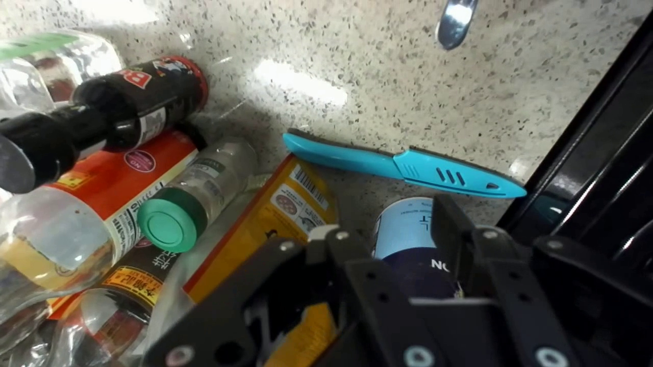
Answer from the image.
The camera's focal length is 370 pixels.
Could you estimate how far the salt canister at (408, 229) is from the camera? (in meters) roughly 0.283 m
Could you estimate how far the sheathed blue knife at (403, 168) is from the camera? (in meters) roughly 0.302 m
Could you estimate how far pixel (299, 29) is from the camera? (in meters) roughly 0.275 m
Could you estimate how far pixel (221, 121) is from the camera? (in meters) roughly 0.324 m
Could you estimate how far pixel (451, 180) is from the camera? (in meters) roughly 0.299 m
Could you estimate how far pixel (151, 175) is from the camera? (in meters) roughly 0.266 m
